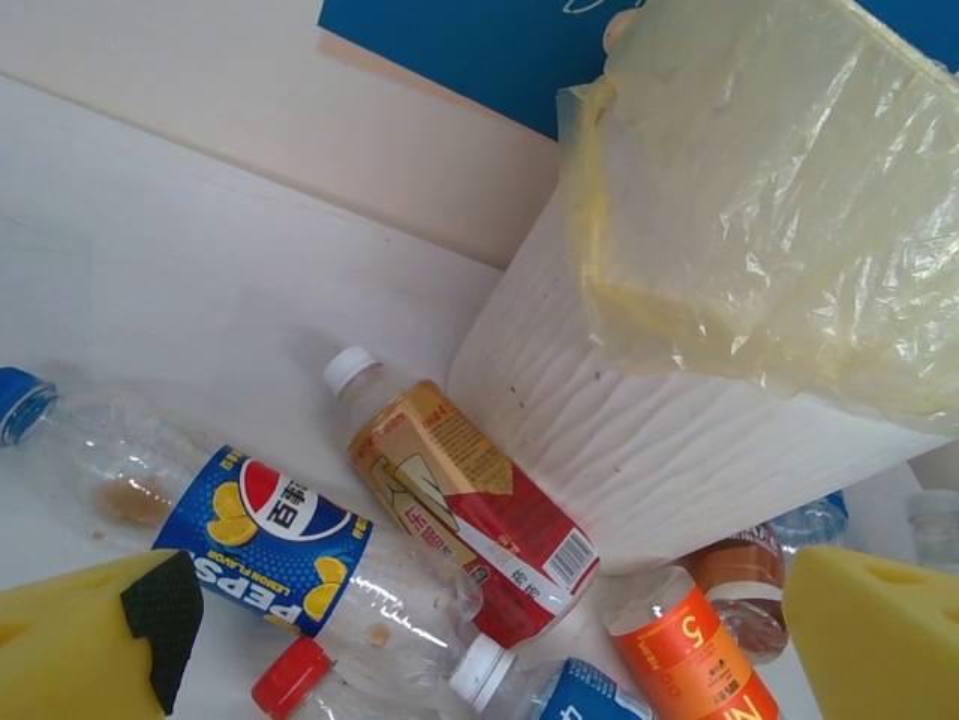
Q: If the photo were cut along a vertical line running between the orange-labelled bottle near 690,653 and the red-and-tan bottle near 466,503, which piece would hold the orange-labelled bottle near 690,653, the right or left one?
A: right
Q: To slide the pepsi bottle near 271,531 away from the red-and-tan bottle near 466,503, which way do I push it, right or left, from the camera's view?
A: left
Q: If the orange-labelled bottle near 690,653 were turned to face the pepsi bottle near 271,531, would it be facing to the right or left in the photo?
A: left
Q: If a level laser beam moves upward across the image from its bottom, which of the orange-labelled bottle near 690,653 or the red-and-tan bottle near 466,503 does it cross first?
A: the orange-labelled bottle
